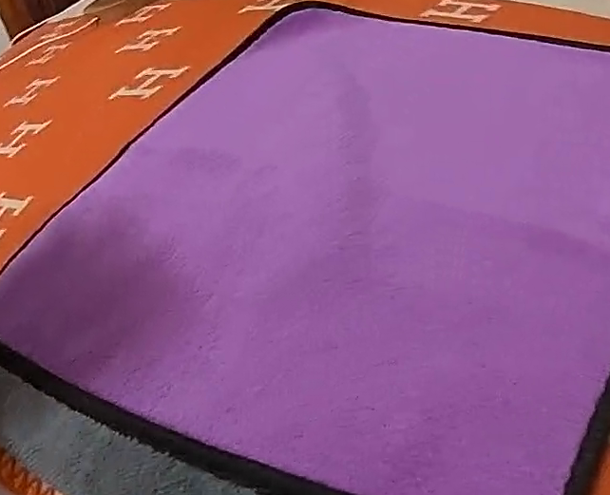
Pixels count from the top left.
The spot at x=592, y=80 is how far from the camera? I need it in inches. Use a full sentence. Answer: In this image, the depth of the spot at x=592, y=80 is roughly 11.6 inches.
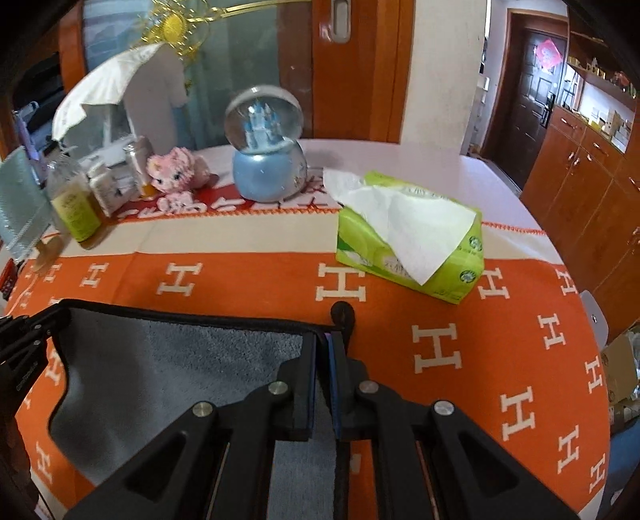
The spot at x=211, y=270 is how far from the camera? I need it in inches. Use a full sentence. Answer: In this image, the depth of the spot at x=211, y=270 is roughly 9.6 inches.
